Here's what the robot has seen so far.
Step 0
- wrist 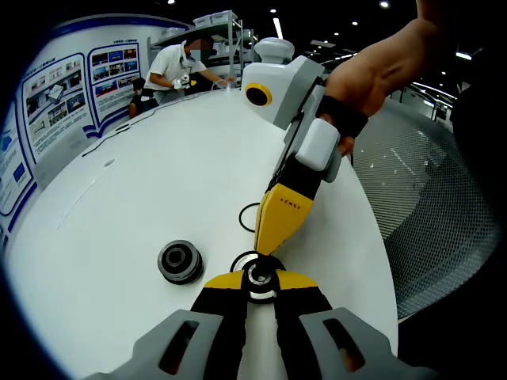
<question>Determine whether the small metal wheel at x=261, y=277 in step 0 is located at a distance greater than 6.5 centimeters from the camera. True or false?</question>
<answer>True.</answer>
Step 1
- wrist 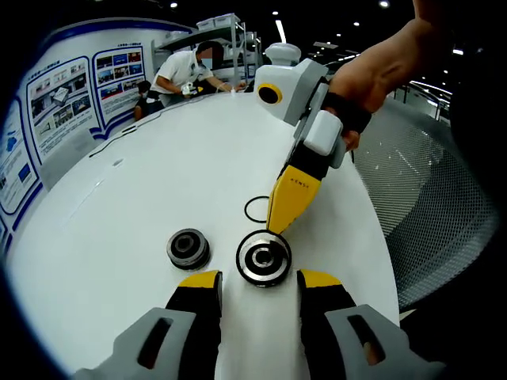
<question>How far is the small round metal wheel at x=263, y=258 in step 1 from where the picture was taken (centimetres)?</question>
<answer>Roughly 13.2 centimeters from the viewpoint.</answer>
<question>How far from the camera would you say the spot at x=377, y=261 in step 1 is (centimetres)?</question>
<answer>It's roughly 13.4 centimeters from the lens.</answer>
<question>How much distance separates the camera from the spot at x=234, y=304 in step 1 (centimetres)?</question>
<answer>The spot at x=234, y=304 in step 1 sits about 11.9 centimeters away.</answer>
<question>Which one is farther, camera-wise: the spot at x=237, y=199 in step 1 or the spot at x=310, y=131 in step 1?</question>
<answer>The spot at x=237, y=199 in step 1, I'd say.</answer>
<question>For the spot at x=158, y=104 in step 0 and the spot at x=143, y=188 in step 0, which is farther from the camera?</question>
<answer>The more distant is the spot at x=158, y=104 in step 0.</answer>
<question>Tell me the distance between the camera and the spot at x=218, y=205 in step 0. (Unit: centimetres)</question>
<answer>20.6 centimeters.</answer>
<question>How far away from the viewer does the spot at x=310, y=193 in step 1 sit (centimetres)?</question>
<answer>Its depth is about 11.3 centimeters.</answer>
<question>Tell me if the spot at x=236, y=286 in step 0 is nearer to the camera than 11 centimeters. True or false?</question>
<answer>True.</answer>
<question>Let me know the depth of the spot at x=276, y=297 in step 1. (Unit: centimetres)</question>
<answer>I'd estimate 12.3 centimeters.</answer>
